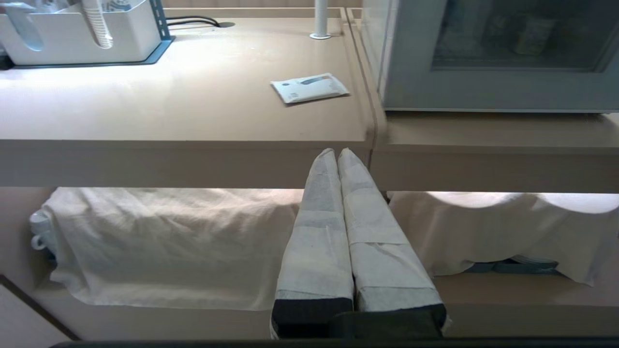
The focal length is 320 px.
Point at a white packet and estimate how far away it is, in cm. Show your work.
Pixel: (321, 86)
Endpoints: (278, 92), (341, 83)
Size in the image = √((341 - 278)² + (92 - 83)²) = 64 px
Real size ≈ 12.1 cm
Distance = focal length · real size / size in the image = 320 · 12.1 / 64 = 60.5 cm
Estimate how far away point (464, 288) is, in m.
0.812
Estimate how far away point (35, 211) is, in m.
0.797
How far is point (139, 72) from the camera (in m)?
0.655
